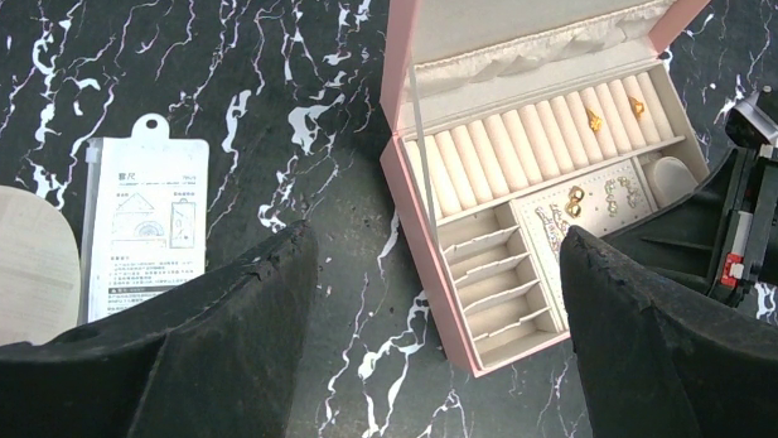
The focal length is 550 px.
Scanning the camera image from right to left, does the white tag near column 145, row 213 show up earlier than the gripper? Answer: no
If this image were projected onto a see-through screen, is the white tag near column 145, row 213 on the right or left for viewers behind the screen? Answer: right
